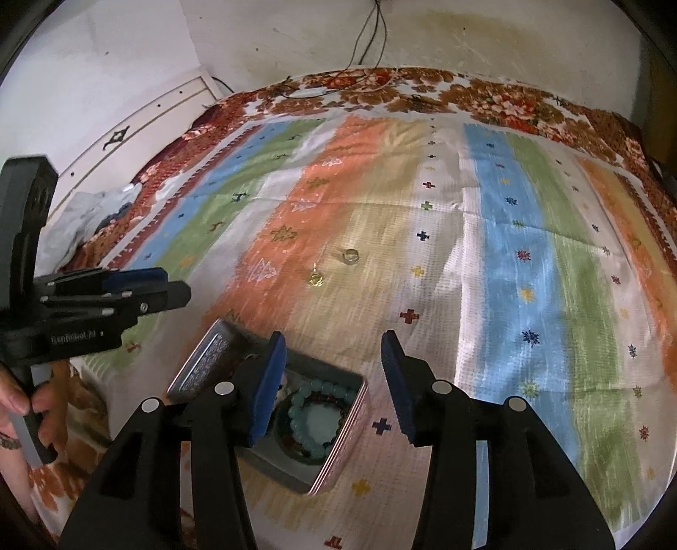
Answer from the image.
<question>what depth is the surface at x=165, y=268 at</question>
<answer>36.2 cm</answer>
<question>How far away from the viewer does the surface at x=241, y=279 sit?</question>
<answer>32.3 cm</answer>
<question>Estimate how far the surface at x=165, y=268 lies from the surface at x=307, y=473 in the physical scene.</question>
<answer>36.8 cm</answer>
